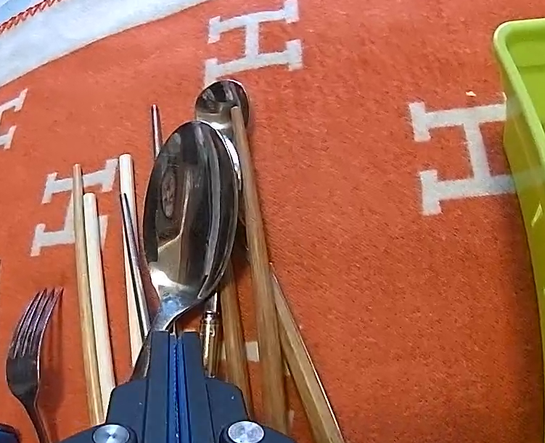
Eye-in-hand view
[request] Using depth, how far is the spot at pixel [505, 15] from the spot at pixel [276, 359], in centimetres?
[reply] 17.6 cm
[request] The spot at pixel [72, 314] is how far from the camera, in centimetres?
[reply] 18.2 cm
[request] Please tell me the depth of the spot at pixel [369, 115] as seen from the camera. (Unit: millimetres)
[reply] 173 mm
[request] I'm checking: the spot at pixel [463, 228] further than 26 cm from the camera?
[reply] No
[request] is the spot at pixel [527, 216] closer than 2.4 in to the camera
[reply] No
